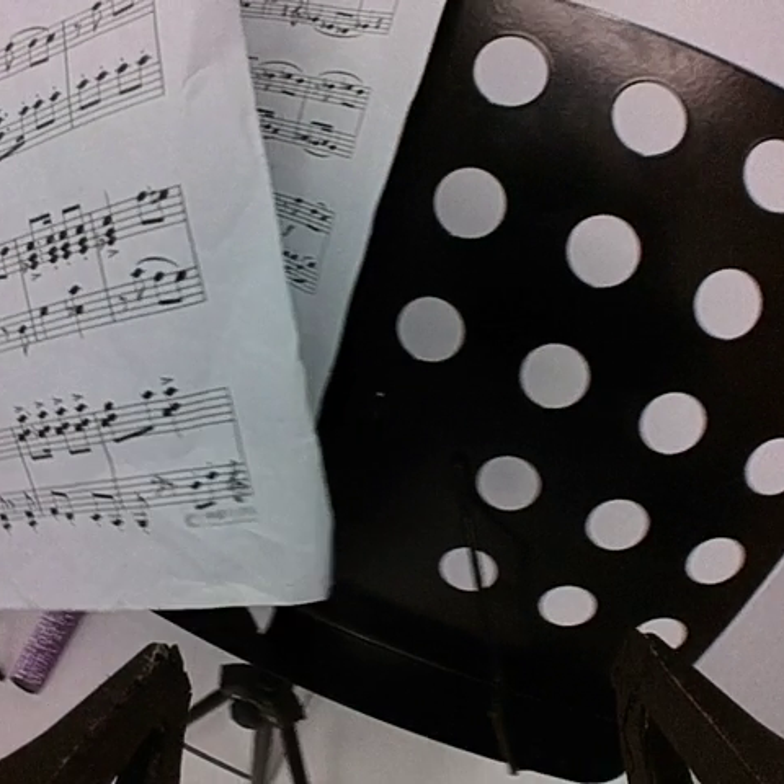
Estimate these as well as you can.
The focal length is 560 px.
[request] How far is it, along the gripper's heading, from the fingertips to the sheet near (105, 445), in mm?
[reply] 32
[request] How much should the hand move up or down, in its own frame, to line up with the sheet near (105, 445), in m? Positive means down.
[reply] -0.030
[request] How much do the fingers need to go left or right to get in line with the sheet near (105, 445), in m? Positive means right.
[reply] -0.063
